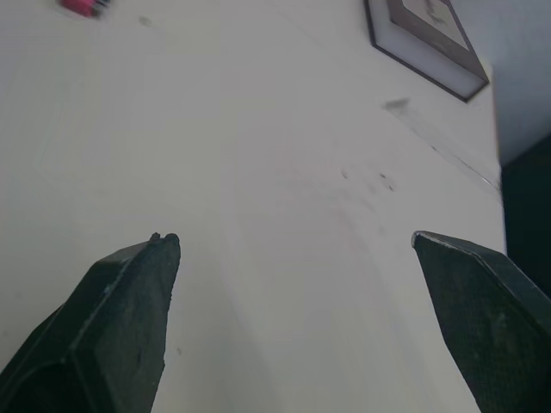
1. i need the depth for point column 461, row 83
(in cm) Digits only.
46
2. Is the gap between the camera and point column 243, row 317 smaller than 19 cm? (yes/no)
Yes
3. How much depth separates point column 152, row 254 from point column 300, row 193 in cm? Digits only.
14
